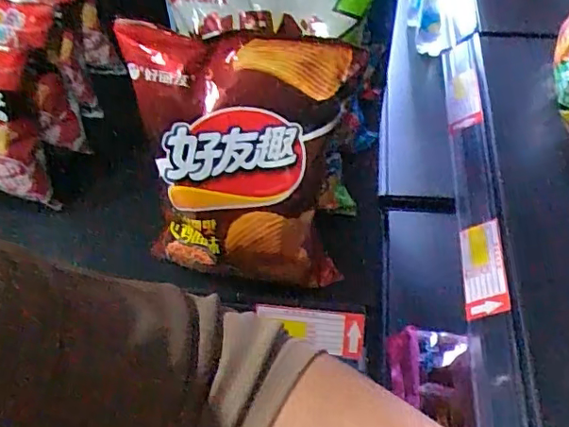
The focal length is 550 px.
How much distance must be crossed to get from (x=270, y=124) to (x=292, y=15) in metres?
0.108

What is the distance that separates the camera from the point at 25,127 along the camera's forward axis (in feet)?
1.611

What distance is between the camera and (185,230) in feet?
1.499

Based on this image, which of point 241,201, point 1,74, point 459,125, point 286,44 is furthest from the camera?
point 459,125

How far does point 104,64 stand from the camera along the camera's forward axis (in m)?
0.635

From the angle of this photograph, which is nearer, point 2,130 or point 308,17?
point 308,17

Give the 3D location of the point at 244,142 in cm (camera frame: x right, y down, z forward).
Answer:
(-2.7, -4.9, 37.9)

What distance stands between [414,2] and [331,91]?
0.983 meters

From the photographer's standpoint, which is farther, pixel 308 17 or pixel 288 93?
pixel 308 17

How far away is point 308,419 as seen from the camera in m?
0.286

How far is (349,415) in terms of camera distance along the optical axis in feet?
0.932

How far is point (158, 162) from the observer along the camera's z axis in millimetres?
406

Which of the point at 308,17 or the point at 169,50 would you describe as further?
the point at 308,17

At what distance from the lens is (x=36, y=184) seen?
0.509 meters

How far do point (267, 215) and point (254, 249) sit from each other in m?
0.036

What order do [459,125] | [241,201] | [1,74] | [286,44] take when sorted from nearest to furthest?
[286,44], [241,201], [1,74], [459,125]

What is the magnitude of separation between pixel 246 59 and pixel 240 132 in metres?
0.048

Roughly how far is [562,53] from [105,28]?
485 millimetres

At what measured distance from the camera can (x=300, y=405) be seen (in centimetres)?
28.9

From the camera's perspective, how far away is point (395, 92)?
1.401 m

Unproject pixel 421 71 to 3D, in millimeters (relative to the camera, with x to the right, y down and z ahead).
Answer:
(319, -331, 1288)

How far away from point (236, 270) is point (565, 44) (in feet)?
1.332

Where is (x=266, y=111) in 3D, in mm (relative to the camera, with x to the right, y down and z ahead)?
(-12, -68, 371)
